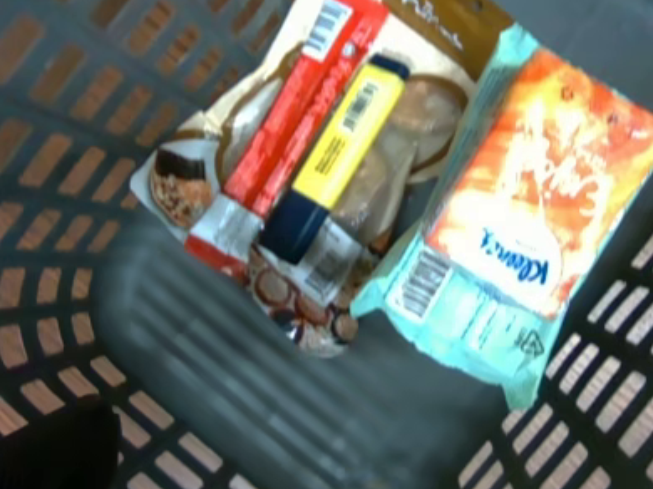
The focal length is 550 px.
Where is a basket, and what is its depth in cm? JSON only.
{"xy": [54, 41], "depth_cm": 19.6}
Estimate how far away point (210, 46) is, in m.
0.27
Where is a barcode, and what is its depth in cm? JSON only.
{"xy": [334, 15], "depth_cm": 27.7}
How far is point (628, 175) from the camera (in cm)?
17.5
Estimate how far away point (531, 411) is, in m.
0.28
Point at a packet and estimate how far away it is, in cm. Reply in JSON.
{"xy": [560, 148], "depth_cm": 17.6}
